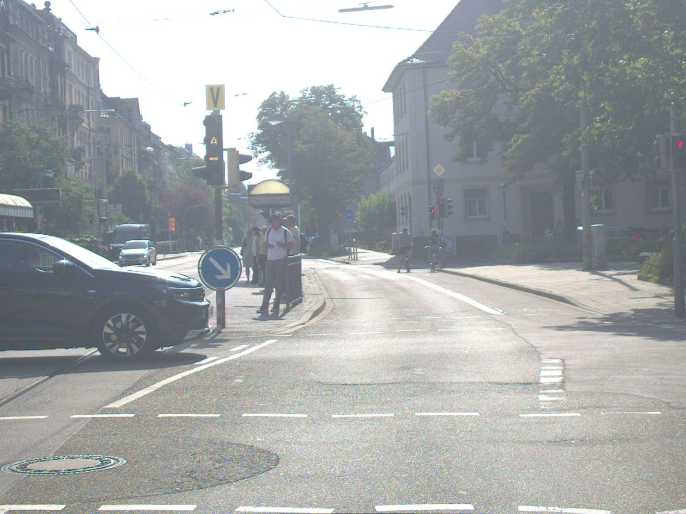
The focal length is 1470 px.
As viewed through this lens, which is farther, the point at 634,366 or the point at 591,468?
the point at 634,366

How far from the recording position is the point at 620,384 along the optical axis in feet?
45.2

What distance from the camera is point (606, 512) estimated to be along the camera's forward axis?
7850 millimetres

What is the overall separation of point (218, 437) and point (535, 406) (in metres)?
3.00

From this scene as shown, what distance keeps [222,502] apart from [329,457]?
61.9 inches

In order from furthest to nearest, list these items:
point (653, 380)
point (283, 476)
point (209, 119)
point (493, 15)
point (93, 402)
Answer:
1. point (493, 15)
2. point (209, 119)
3. point (653, 380)
4. point (93, 402)
5. point (283, 476)

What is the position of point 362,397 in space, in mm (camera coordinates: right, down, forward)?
(179, 1270, 13365)

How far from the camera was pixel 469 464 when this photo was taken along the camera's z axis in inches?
369

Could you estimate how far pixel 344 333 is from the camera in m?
21.6

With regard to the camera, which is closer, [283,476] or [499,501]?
[499,501]

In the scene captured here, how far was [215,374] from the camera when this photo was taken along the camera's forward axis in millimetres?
15352

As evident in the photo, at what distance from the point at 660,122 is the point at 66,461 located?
72.4 ft

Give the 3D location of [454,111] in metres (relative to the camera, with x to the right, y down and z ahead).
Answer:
(5.45, -7.09, 71.77)

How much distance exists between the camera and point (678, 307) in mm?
26747

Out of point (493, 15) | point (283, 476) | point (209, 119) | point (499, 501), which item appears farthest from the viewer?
point (493, 15)

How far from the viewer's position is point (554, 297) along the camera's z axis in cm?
3185

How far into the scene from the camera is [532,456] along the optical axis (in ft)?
31.7

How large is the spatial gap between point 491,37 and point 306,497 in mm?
65990

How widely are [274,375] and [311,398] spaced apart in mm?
2188

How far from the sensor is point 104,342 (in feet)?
56.5

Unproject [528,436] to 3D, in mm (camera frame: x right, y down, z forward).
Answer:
(1349, 1300, 10695)

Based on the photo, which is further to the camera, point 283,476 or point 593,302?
point 593,302

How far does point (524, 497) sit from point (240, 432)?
3.19m
